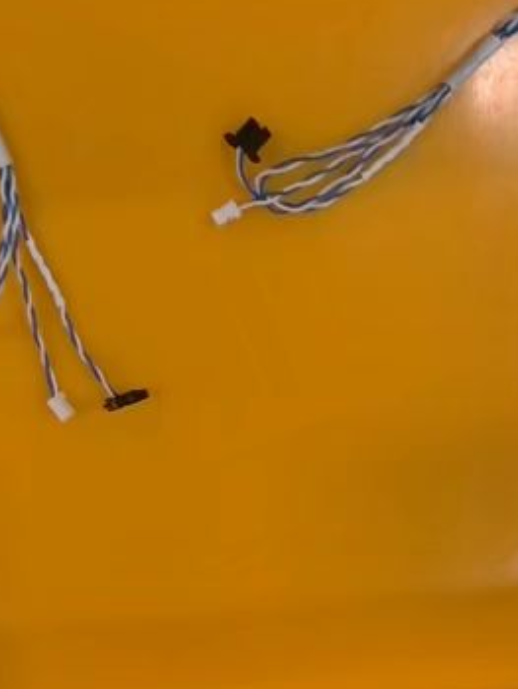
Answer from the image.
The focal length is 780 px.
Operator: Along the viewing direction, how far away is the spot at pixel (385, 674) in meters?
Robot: 0.294
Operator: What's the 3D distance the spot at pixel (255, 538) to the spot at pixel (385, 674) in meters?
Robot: 0.078
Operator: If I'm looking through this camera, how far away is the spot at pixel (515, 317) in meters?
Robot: 0.272
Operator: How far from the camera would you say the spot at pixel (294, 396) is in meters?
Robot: 0.266
